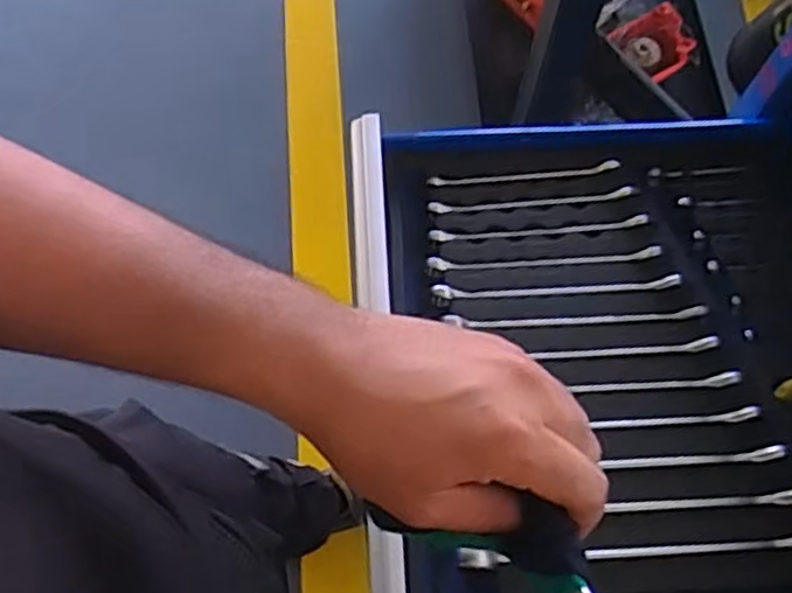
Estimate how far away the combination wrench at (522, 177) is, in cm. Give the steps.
Opposite edges: (427, 184), (620, 166)
True size across the view ~ 15.1 cm
Size in pixels = sqrt((620 - 427)**2 + (184 - 166)**2) = 194 px
Focal length ~ 820 px
Distance = focal length * true size / size in pixels = 820 * 15.1 / 194 = 63.8 cm
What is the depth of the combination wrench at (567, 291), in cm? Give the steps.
Opposite edges: (431, 294), (681, 284)
True size across the view ~ 18.5 cm
Size in pixels = sqrt((681 - 431)**2 + (294 - 284)**2) = 250 px
Distance = focal length * true size / size in pixels = 820 * 18.5 / 250 = 60.7 cm
